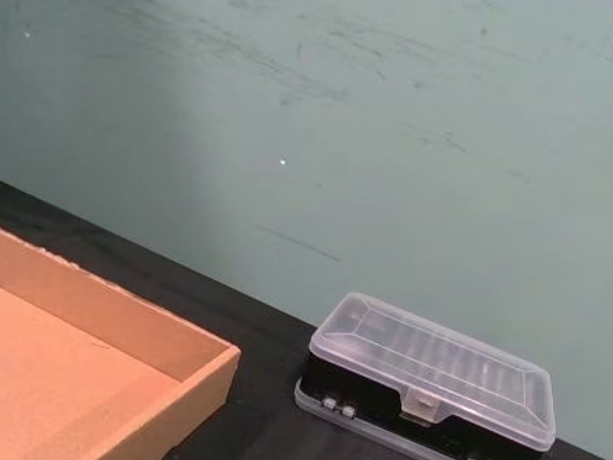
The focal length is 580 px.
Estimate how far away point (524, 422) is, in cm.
33.7
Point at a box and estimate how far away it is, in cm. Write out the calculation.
Location: (415, 386)
Endpoints: (312, 341), (552, 444)
Size in the image = sqrt((552 - 312)^2 + (444 - 341)^2) = 261 px
Physical size: about 15.3 cm
Distance = focal length * physical size / size in the image = 580 * 15.3 / 261 = 34.0 cm
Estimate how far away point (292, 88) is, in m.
0.669
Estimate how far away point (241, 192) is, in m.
0.737
